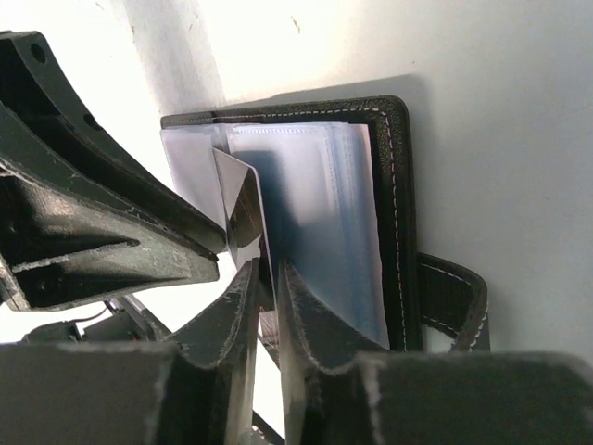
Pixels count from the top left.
depth from camera for the surface at (171, 207)
17.3 centimetres.
Is it the case that the surface at (398, 173) lies farther from the camera than the surface at (103, 222)? Return a boolean.
False
Depth to the surface at (549, 285), please.
8.3 centimetres.
